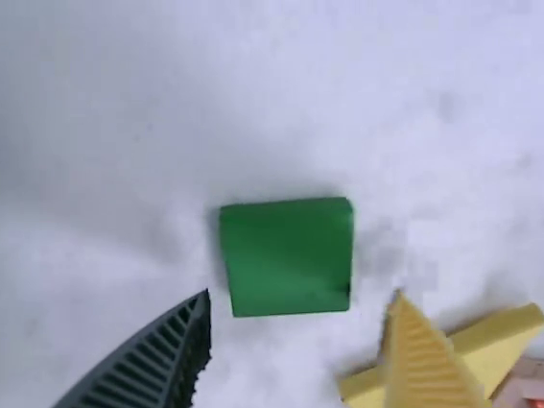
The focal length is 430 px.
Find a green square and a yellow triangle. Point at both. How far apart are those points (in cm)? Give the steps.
Green square: at (287, 250), depth ≈ 12.1 cm
Yellow triangle: at (493, 343), depth ≈ 13.6 cm
Offset across the image ≈ 7.2 cm
Depth offset = 13.6 − 12.1 = 1.5 cm
Distance = √(offset across the image² + depth offset²) = √(7.2² + 1.5²) = 7.4 cm
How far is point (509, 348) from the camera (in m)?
0.14
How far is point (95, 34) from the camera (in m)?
0.10
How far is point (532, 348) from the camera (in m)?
0.15
